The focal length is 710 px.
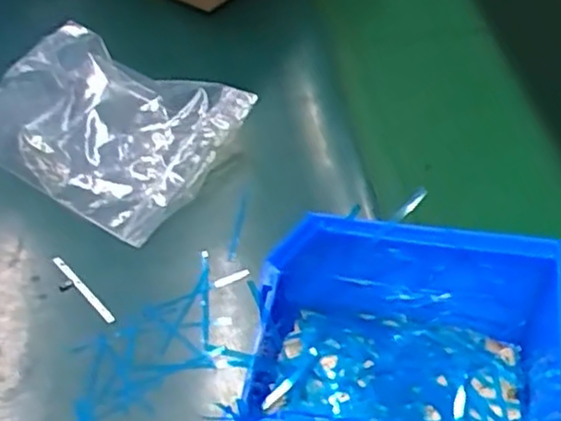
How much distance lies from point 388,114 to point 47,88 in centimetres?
26.7

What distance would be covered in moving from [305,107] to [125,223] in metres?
0.15

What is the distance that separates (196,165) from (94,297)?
103 mm

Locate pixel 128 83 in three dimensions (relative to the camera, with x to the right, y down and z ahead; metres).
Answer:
(-0.103, -0.086, 0.487)

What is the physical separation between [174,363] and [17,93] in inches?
10.12

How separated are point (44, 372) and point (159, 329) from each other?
62 mm

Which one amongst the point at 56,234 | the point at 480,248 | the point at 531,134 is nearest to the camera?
the point at 480,248

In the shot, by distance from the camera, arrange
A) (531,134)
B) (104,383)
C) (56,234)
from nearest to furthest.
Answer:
(104,383) < (56,234) < (531,134)

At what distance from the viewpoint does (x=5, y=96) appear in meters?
0.51

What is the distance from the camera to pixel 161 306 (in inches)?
15.11

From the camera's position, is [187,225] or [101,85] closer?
[187,225]

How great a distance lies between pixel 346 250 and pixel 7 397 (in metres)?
0.18

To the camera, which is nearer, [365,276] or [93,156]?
[365,276]

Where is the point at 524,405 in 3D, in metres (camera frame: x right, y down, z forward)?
(0.112, 0.090, 0.320)

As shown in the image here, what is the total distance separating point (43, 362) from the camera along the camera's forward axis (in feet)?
1.21

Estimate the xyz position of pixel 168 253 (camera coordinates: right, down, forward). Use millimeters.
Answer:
(-65, 25, 409)

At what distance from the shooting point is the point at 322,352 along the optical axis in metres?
0.34

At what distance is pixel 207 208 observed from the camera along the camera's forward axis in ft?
1.47

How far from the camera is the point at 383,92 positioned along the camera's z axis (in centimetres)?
56.9

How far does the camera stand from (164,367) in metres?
0.36

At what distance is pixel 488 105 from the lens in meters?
0.61

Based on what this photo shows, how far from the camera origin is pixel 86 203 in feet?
1.45

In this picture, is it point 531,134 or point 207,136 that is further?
point 531,134
